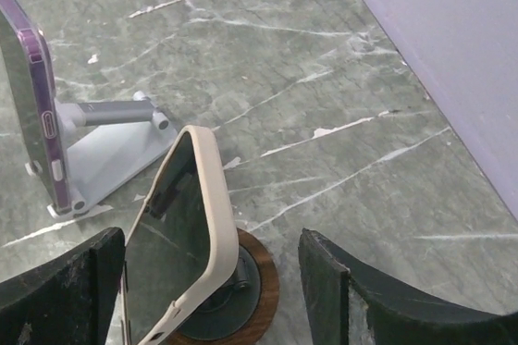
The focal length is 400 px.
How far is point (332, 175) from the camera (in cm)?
30.4
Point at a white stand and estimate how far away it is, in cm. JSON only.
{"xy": [131, 139], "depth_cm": 35.1}
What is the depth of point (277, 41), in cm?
37.7
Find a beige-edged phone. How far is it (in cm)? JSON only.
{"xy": [183, 240], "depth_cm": 17.9}
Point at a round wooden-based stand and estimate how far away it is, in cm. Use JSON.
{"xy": [229, 322], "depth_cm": 26.1}
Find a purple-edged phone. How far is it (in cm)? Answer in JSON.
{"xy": [22, 42], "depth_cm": 20.9}
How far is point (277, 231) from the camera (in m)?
0.293
